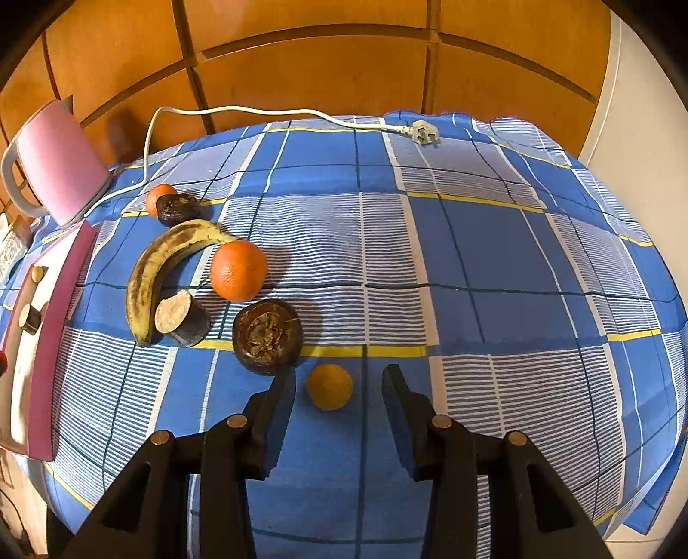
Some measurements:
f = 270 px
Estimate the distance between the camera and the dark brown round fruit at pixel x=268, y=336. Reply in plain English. 137 mm, roughly.
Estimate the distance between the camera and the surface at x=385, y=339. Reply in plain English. 156 mm, roughly.
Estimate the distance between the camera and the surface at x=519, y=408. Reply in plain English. 124 mm, roughly.
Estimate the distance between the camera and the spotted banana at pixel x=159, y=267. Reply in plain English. 176 mm, roughly.
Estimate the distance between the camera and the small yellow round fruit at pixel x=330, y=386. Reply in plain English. 126 mm, roughly.
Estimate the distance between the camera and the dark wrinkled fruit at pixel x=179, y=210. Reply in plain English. 205 mm, roughly.
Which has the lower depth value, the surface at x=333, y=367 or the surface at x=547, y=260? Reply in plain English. Pretty sure it's the surface at x=333, y=367.
